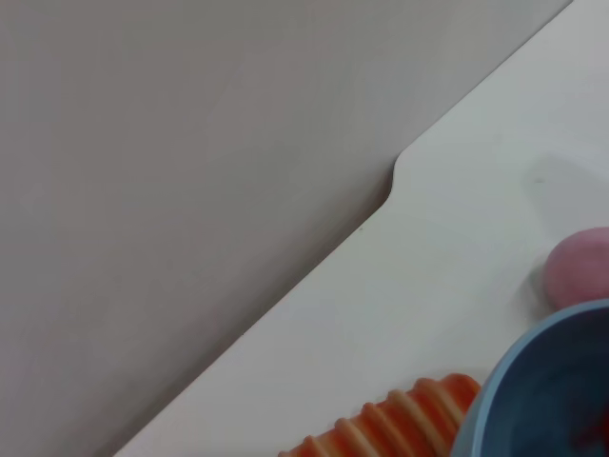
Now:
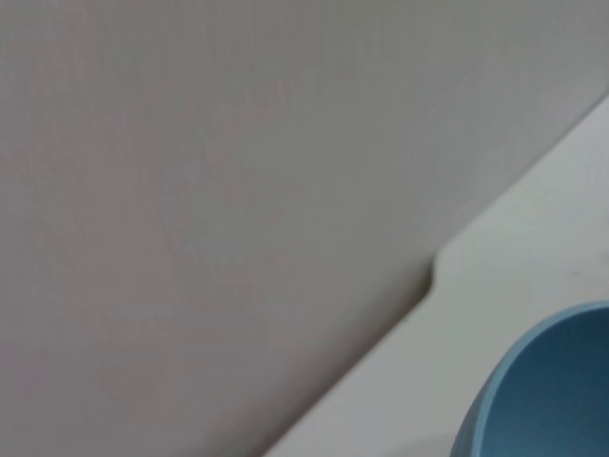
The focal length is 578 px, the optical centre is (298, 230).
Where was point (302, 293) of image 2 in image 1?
[252, 204]
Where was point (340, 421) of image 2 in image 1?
[291, 334]
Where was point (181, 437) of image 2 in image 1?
[123, 353]
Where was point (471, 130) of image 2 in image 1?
[446, 21]
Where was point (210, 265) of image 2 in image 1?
[140, 176]
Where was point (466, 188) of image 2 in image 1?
[439, 87]
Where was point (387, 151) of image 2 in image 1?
[348, 45]
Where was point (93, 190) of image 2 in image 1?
out of view
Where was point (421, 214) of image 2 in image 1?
[386, 116]
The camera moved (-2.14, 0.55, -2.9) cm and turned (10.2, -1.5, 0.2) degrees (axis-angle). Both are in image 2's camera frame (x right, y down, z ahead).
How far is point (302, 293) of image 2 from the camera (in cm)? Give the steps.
Same point in image 1: (252, 204)
Lens distortion: small
Corrected for the turn = (252, 204) rotated by (-10.2, 1.5, -0.2) degrees = (267, 307)
Shift in x = 267 - 302 = -35 px
Pixels from centre = 267 - 298 = -31 px
Depth = (focal length * move right - pixels from centre * move ahead) / shift = (578 * (-2.14) - (-31) * (-2.9)) / (-35) = (-1236.92 - 89.9) / (-35) = -1326.82 / (-35) = 37.9 cm
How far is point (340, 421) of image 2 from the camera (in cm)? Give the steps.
Same point in image 1: (291, 334)
Lens distortion: small
Corrected for the turn = (291, 334) rotated by (-10.2, 1.5, -0.2) degrees = (307, 445)
Shift in x = 307 - 340 = -33 px
Pixels from centre = 307 - 298 = 9 px
Depth = (focal length * move right - pixels from centre * move ahead) / shift = (578 * (-2.14) - 9 * (-2.9)) / (-33) = (-1236.92 - (-26.1)) / (-33) = -1210.82 / (-33) = 36.7 cm
